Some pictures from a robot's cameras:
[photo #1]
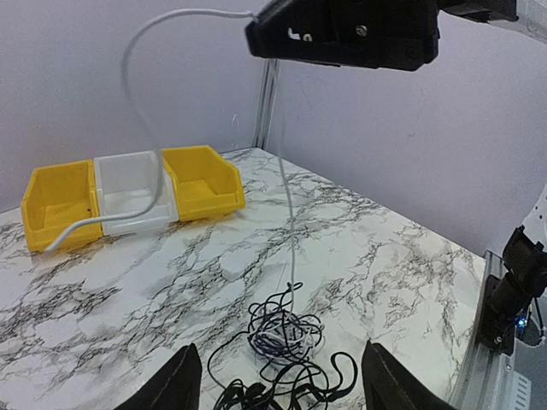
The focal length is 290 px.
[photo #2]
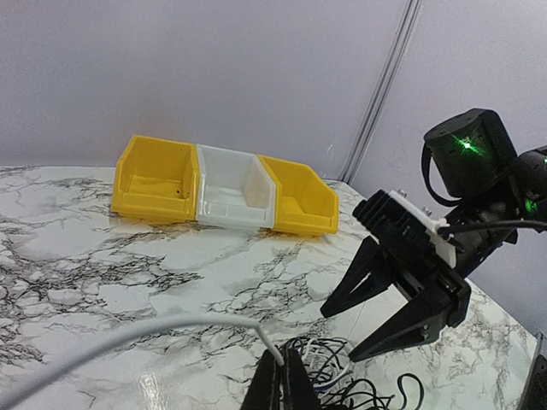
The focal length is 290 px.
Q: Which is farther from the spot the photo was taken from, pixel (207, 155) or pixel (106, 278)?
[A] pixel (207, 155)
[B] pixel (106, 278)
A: A
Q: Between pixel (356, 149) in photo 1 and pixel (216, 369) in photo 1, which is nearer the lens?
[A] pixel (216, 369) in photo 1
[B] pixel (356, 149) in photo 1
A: A
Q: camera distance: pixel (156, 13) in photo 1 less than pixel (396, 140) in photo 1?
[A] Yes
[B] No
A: A
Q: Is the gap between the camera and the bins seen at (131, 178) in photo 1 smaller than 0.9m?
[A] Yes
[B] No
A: A
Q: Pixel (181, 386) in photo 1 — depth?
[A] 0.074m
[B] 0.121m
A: A
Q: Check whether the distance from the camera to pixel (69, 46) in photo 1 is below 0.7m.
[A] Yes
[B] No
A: A
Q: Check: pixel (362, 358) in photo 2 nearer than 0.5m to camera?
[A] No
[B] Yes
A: B
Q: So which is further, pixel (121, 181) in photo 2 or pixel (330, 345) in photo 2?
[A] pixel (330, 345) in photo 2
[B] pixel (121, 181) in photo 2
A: B
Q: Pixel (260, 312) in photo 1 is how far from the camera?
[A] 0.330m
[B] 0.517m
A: A
